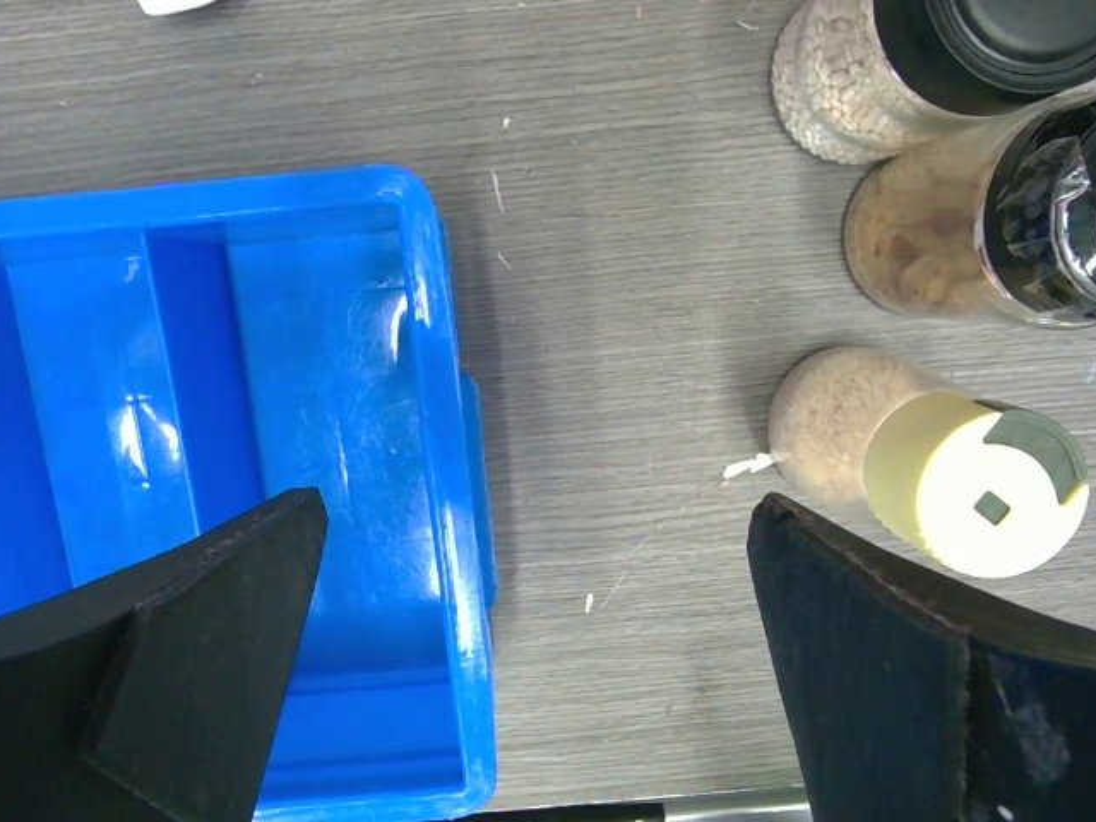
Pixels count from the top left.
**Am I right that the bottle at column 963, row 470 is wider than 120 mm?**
No

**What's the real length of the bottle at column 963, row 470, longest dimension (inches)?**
In real life, the bottle at column 963, row 470 is about 4 in long.

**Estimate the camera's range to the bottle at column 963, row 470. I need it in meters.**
Relative to the camera, the bottle at column 963, row 470 sits at a depth of 0.19 m.

